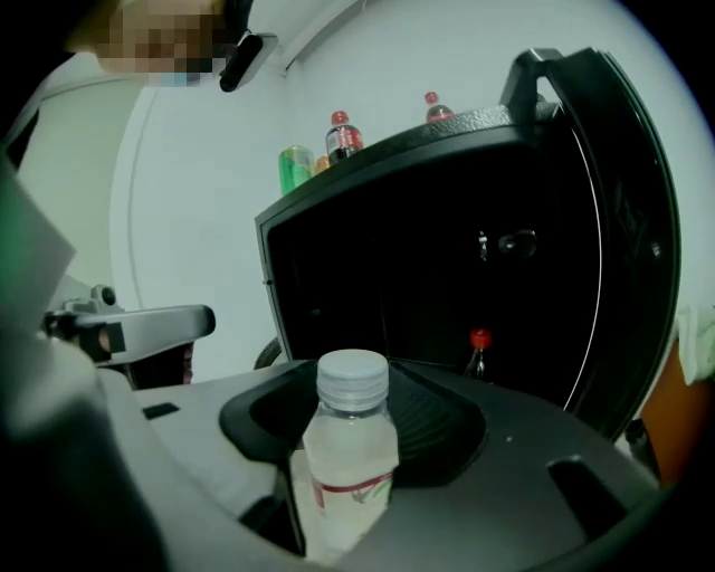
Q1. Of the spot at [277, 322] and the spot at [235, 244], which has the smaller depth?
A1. the spot at [277, 322]

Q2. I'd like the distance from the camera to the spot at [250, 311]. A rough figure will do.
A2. 75 cm

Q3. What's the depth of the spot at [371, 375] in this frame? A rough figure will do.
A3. 8 cm

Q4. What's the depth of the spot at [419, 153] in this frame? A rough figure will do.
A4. 10 cm

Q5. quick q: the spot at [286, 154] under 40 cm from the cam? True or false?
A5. true

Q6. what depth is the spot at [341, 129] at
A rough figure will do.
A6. 20 cm

